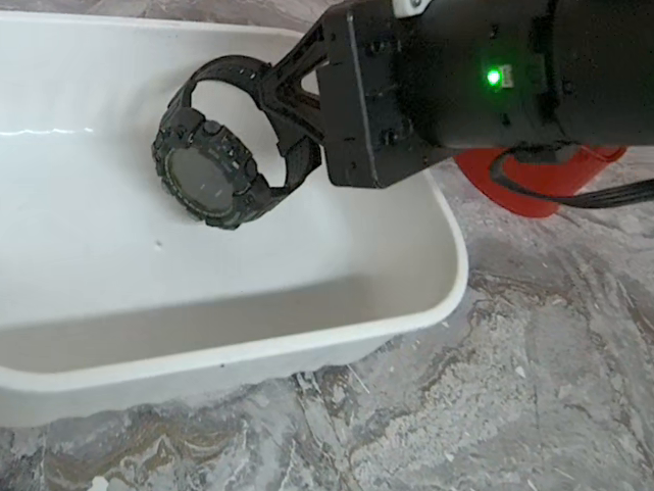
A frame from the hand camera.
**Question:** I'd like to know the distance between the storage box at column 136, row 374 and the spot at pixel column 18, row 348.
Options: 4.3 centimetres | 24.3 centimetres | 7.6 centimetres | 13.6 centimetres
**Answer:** 7.6 centimetres

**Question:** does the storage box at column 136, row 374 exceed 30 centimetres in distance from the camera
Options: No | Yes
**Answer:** No

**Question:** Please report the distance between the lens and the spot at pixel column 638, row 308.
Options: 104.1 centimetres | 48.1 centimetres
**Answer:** 48.1 centimetres

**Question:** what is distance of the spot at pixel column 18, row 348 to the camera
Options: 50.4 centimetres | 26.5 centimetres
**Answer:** 26.5 centimetres

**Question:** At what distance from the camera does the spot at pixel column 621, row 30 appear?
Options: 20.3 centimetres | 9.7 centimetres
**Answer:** 20.3 centimetres

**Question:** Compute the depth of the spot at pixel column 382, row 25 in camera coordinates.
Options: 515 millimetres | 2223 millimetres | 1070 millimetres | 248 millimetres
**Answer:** 248 millimetres

